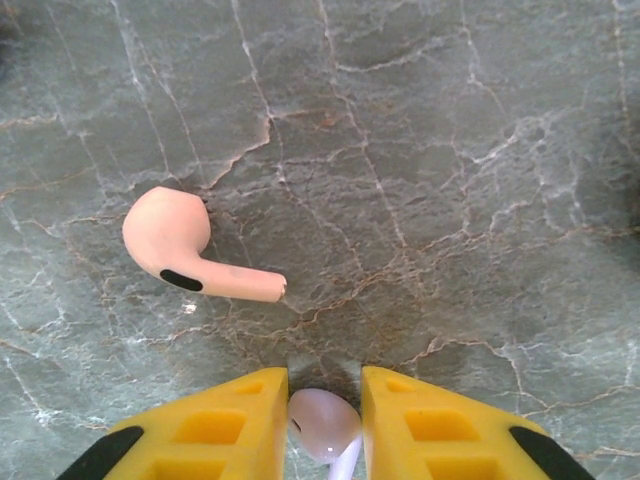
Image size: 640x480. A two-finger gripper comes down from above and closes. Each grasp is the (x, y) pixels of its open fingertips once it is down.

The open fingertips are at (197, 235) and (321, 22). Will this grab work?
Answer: No

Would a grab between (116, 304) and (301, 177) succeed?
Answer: Yes

